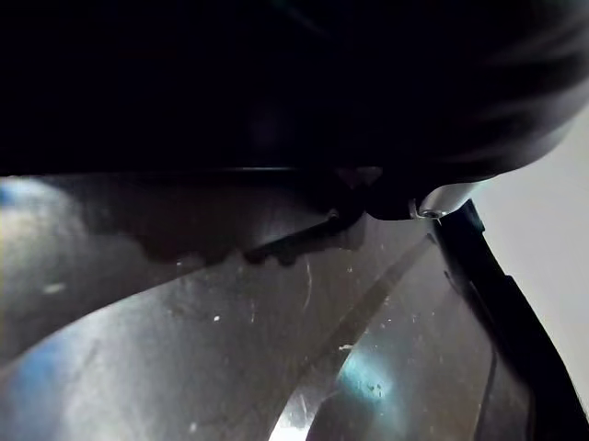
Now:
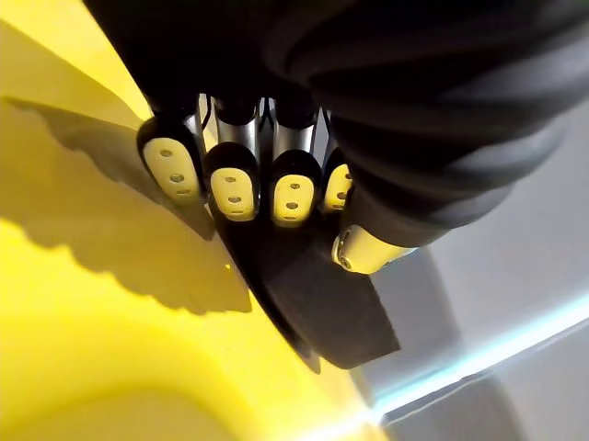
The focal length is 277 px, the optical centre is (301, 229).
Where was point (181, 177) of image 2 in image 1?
moved
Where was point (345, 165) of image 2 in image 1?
moved
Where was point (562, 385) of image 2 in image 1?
out of view
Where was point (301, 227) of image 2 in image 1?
moved
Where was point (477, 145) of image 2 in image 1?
moved
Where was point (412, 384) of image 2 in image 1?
out of view
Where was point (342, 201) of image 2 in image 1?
moved
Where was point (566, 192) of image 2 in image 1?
out of view
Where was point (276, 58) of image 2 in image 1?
moved
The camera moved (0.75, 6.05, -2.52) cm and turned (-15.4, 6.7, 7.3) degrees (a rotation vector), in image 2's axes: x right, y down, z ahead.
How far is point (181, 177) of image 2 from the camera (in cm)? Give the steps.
Same point in image 1: it moved, so can't triangulate
Estimated depth ≈ 6.4 cm
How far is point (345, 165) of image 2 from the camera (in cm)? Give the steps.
Same point in image 1: it moved, so can't triangulate
Estimated depth ≈ 7.0 cm
